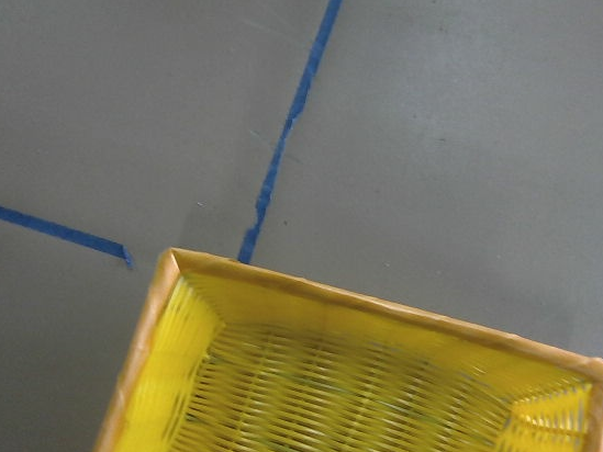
[request] the depth at point (538,330)? (Unit: centimetres)
[reply] 36.6 cm.
[request] depth from camera for point (304,410)
(Unit: centimetres)
[reply] 35.5 cm.
[request] Camera-to-point (58,420) range? (Unit: centimetres)
[reply] 37.4 cm.
